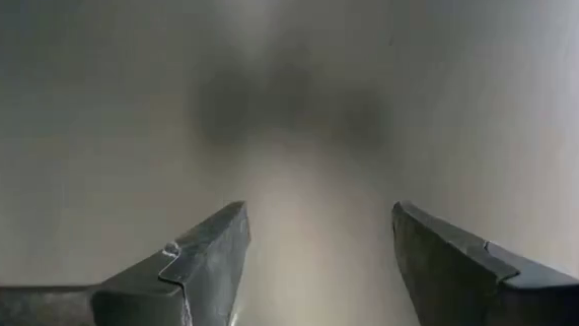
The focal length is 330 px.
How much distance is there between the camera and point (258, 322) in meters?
0.221

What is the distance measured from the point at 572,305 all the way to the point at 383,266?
174 millimetres

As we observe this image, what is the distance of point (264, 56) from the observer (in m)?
0.176

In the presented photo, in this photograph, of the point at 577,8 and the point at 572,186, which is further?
the point at 572,186

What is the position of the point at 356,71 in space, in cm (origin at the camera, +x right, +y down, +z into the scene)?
(3.6, -5.0, 17.9)

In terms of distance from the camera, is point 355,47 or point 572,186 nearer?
point 355,47

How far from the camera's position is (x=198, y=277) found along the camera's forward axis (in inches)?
2.48

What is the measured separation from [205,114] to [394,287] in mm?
163

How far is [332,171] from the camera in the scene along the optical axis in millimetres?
194

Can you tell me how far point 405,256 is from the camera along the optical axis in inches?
3.73

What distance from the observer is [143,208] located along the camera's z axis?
0.651 feet

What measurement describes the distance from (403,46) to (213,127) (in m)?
0.113

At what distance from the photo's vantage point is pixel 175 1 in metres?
0.168

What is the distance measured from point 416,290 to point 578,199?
18.8 cm

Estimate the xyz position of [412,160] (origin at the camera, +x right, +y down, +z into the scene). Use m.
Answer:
(0.072, -0.001, 0.193)

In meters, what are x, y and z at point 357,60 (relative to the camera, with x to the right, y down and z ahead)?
(0.037, -0.055, 0.177)

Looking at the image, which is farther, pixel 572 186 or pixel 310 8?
pixel 572 186

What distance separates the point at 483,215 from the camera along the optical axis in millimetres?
204

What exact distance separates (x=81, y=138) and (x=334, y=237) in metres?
0.158

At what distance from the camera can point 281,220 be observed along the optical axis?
20.2 cm

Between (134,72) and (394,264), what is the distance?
193mm
